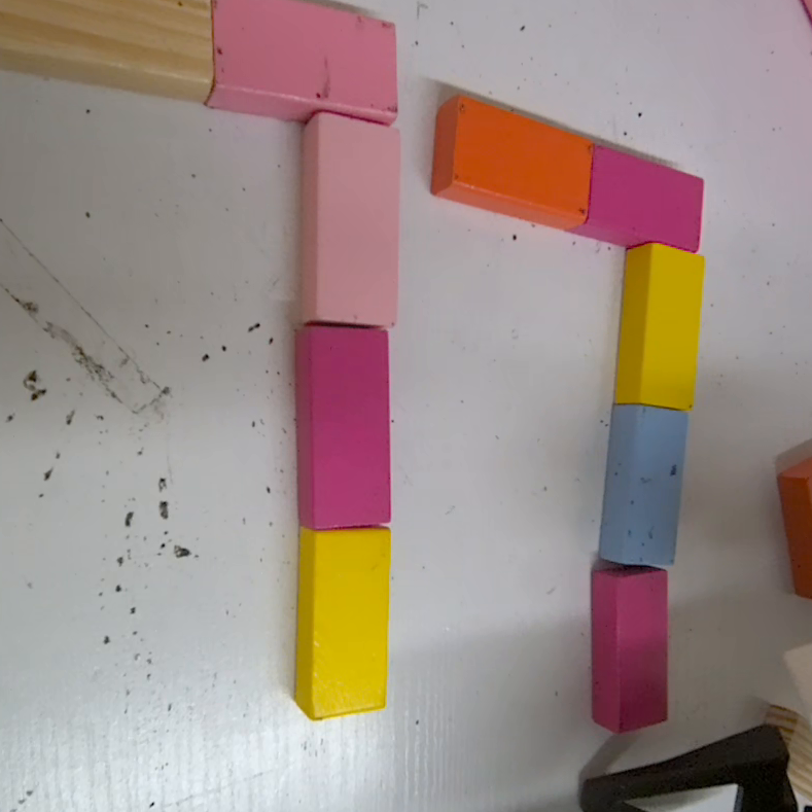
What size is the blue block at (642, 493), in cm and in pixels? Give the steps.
Actual span ≈ 6.0 cm
Opposite edges: (635, 565), (651, 407)
Span in pixels = √((651 − 635)² + (565 − 407)²) = 159 px
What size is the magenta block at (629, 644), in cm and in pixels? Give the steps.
Actual span ≈ 6.2 cm
Opposite edges: (629, 567), (629, 730)
Span in pixels = 730 − 567 = 163 px
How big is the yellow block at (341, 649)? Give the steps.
Actual span ≈ 5.7 cm
Opposite edges: (340, 714), (345, 530)
Span in pixels = √((345 − 340)² + (714 − 530)²) = 184 px
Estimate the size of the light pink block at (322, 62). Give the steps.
Actual span ≈ 5.8 cm
Opposite edges: (215, 44), (395, 75)
Span in pixels = √((395 − 215)² + (75 − 44)²) = 183 px
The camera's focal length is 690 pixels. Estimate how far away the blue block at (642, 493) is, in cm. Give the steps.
Depth = focal length × actual span ÷ span in pixels = 690 × 6.0 ÷ 159 = 26.0 cm
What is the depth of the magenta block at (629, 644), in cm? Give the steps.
Depth = focal length × actual span ÷ span in pixels = 690 × 6.2 ÷ 163 = 26.2 cm
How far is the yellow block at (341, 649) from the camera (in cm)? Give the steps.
Depth = focal length × actual span ÷ span in pixels = 690 × 5.7 ÷ 184 = 21.4 cm
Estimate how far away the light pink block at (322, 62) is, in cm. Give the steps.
Depth = focal length × actual span ÷ span in pixels = 690 × 5.8 ÷ 183 = 21.9 cm
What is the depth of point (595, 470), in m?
0.284
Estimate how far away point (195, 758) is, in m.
0.220
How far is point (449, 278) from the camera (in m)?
0.251
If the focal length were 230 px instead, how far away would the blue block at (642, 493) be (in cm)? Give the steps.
Depth = focal length × actual span ÷ span in pixels = 230 × 6.0 ÷ 159 = 8.7 cm
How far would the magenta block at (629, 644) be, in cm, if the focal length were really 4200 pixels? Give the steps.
Depth = focal length × actual span ÷ span in pixels = 4200 × 6.2 ÷ 163 = 159.8 cm
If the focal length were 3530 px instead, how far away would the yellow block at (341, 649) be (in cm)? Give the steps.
Depth = focal length × actual span ÷ span in pixels = 3530 × 5.7 ÷ 184 = 109.4 cm
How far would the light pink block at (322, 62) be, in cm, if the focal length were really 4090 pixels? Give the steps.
Depth = focal length × actual span ÷ span in pixels = 4090 × 5.8 ÷ 183 = 129.6 cm
